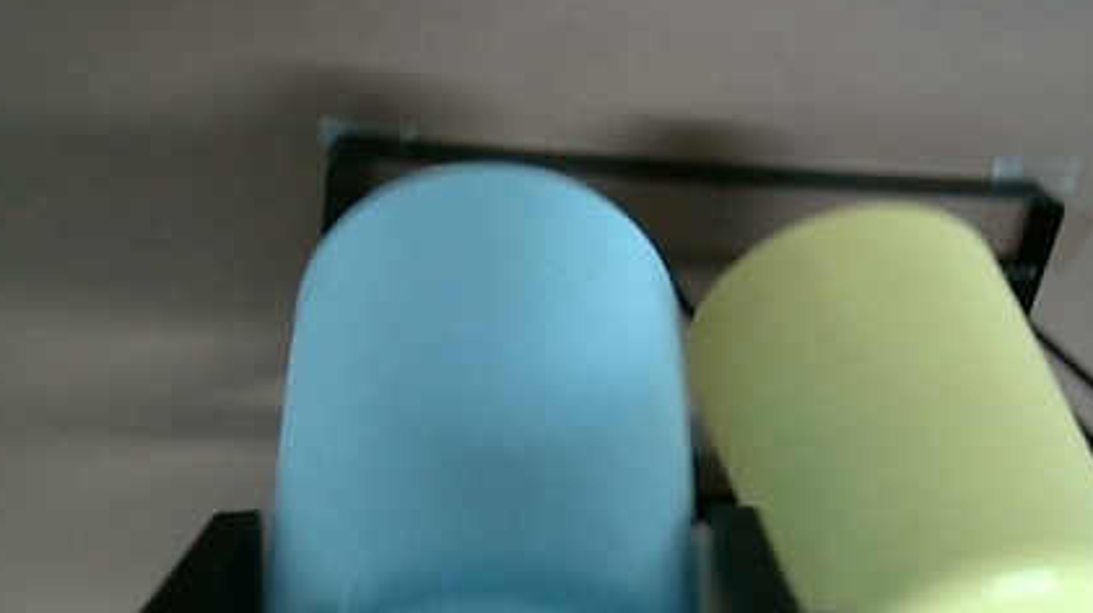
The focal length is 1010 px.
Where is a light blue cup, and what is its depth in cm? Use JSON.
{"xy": [484, 596], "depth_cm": 12.1}
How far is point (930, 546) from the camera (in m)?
0.185
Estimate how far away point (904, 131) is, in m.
0.314
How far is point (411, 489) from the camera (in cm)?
13.2
